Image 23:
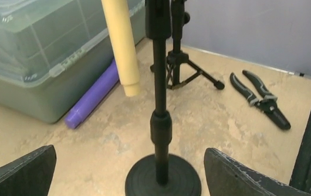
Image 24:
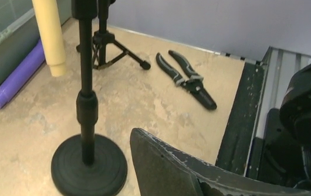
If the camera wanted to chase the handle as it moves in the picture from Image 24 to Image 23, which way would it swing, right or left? right
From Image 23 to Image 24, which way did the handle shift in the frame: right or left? left
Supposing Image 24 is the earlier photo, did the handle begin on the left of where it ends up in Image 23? yes
